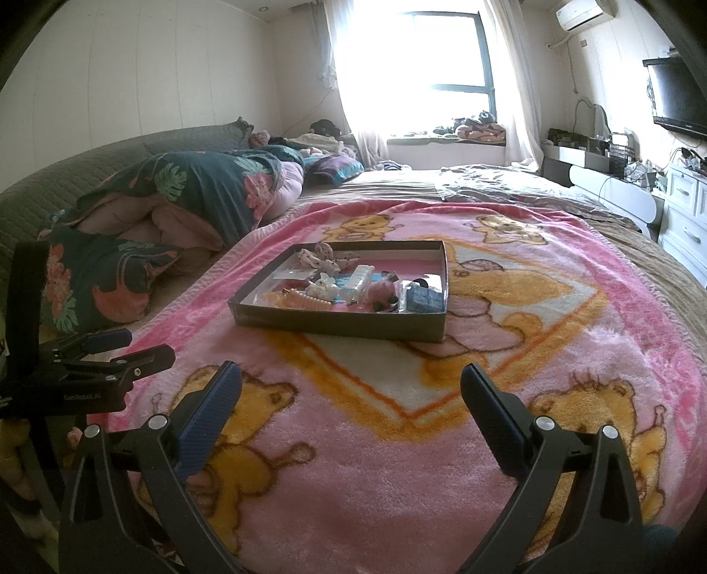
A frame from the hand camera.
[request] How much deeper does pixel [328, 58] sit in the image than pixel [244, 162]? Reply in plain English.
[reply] It's 142.0 cm farther away.
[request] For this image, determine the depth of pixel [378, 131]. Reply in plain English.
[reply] It's roughly 248.7 cm from the lens.
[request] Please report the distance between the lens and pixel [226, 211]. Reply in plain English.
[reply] I'd estimate 59.3 cm.
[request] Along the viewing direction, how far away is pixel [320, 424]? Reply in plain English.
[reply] It's roughly 21.3 cm from the lens.
